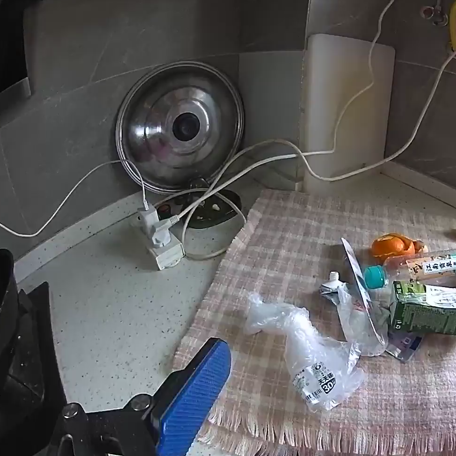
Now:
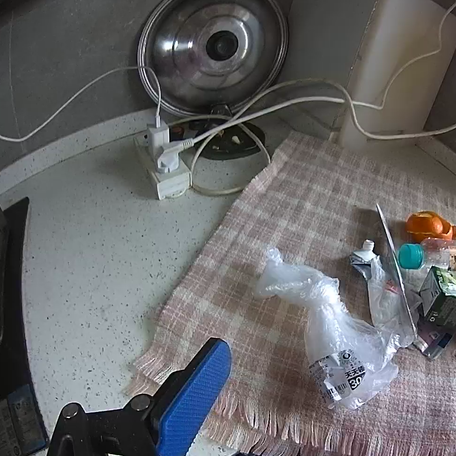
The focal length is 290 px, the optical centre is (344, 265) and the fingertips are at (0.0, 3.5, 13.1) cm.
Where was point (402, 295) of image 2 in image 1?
[367, 312]
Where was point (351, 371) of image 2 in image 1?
[322, 378]
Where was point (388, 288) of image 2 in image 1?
[356, 308]
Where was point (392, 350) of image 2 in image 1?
[354, 356]
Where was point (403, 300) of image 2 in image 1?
[367, 315]
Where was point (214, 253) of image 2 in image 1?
[210, 305]
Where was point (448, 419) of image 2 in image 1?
[426, 410]
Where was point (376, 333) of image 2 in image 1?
[340, 345]
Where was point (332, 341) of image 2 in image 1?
[306, 357]
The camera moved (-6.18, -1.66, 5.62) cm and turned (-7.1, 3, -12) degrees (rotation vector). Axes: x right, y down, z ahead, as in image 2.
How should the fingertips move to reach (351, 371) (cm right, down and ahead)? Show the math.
In image 1: (322, 378)
Lens distortion: small
With the camera's turn undone = (322, 378) rotated by (7.1, -3, 12) degrees = (289, 331)
Parallax in x = 289 - 351 = -62 px
Pixels from centre = 289 - 344 = -55 px
Depth = (focal length × move right - pixels from centre × move ahead) / parallax = (290 × (-6.18) - (-55) × 5.62) / (-62) = (-1792.2 - (-309.1)) / (-62) = -1483.1 / (-62) = 23.9 cm
Right of the camera ≈ 0.6 cm
Down from the camera ≈ 9.2 cm
Offset = (right, down, depth) - fingertips = (0.6, 9.2, 23.9) - (0.0, 3.5, 13.1) = (0.6, 5.7, 10.8) cm
Would the fingertips close on that exact spot? no
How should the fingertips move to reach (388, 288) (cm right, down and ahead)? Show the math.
In image 1: (356, 308)
Lens distortion: small
With the camera's turn undone = (356, 308) rotated by (7.1, -3, 12) degrees = (335, 272)
Parallax in x = 335 - 388 = -53 px
Pixels from centre = 335 - 344 = -9 px
Depth = (focal length × move right - pixels from centre × move ahead) / parallax = (290 × (-6.18) - (-9) × 5.62) / (-53) = (-1792.2 - (-50.58)) / (-53) = -1741.62 / (-53) = 32.9 cm
Right of the camera ≈ 5.1 cm
Down from the camera ≈ 2.7 cm
Offset = (right, down, depth) - fingertips = (5.1, 2.7, 32.9) - (0.0, 3.5, 13.1) = (5.1, -0.8, 19.8) cm
Would the fingertips close on that exact spot? no
